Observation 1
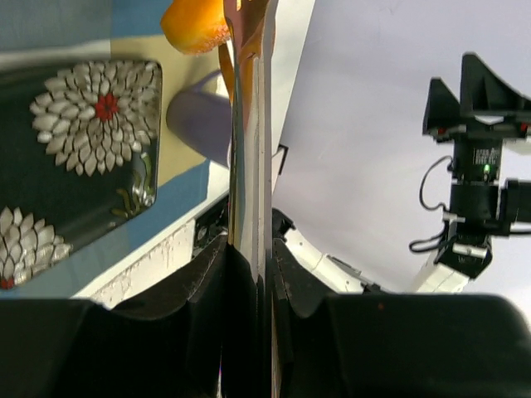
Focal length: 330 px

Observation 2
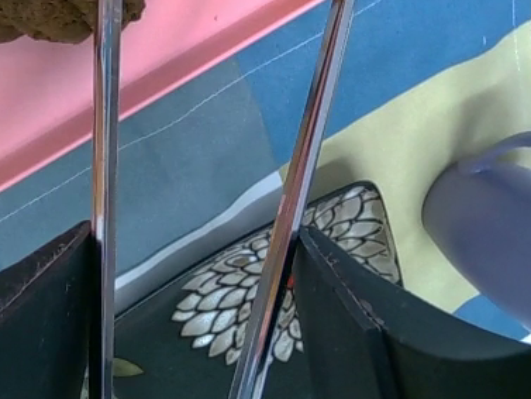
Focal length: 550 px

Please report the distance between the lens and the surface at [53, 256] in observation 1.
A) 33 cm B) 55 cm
A)
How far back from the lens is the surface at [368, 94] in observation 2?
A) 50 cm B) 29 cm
B)
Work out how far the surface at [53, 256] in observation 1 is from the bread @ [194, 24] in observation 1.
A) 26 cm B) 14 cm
A)
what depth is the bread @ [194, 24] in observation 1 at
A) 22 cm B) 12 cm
A)
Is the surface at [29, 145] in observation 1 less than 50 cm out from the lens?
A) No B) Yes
B)
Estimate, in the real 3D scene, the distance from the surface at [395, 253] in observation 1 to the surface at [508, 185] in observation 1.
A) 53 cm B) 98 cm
A)
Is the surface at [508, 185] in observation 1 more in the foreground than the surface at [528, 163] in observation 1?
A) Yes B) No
A)
